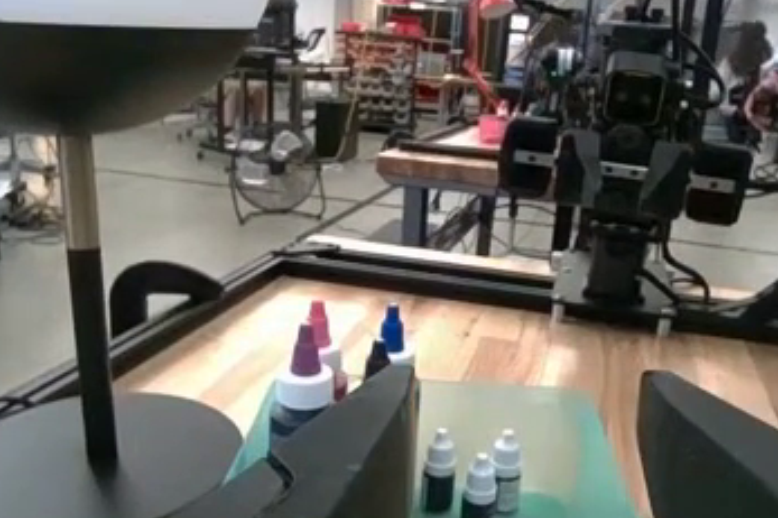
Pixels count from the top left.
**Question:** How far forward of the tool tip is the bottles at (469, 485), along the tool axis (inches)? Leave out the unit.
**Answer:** 9.5

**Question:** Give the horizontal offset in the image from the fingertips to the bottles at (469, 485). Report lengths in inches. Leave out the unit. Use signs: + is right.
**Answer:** -0.5

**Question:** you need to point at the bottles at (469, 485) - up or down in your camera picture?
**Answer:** down

